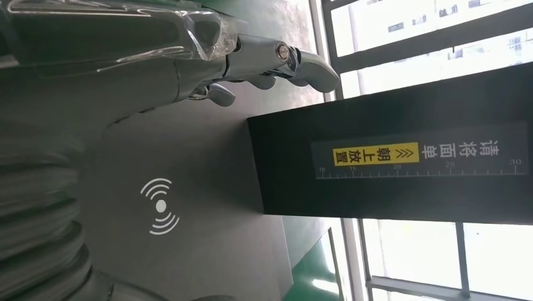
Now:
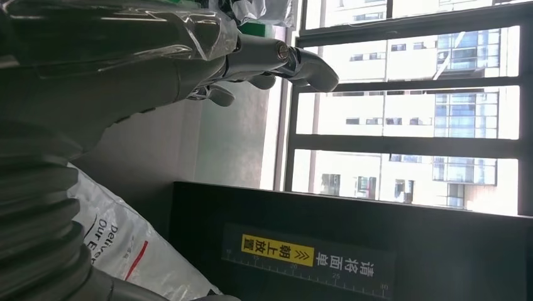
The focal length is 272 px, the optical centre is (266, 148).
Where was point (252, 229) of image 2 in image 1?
[341, 141]
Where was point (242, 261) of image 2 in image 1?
[339, 176]
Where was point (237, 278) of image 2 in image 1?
[337, 192]
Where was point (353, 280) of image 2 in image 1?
[473, 164]
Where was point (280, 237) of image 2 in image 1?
[375, 142]
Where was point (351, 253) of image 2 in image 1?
[463, 137]
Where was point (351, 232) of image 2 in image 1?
[460, 114]
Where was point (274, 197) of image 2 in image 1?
[359, 102]
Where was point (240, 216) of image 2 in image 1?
[325, 132]
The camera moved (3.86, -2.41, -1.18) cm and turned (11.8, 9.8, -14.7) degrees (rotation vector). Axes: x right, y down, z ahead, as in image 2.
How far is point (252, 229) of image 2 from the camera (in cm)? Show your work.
Match in image 1: (341, 141)
Lens distortion: small
With the camera's turn undone = (341, 141) rotated by (-11.8, -9.8, 14.7) degrees = (286, 210)
Parallax in x = 286 − 252 = 34 px
Pixels from centre = 286 − 266 = 20 px
Depth = (focal length × move right − pixels from centre × move ahead) ÷ parallax = (272 × 3.86 − 20 × (-1.18)) ÷ 34 = (1049.92 − (-23.6)) ÷ 34 = 1073.52 ÷ 34 = 31.6 cm
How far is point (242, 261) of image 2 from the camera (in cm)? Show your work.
Match in image 1: (339, 176)
Lens distortion: small
With the camera's turn undone = (339, 176) rotated by (-11.8, -9.8, 14.7) degrees = (277, 245)
Parallax in x = 277 − 242 = 35 px
Pixels from centre = 277 − 266 = 11 px
Depth = (focal length × move right − pixels from centre × move ahead) ÷ parallax = (272 × 3.86 − 11 × (-1.18)) ÷ 35 = (1049.92 − (-12.98)) ÷ 35 = 1062.9 ÷ 35 = 30.4 cm
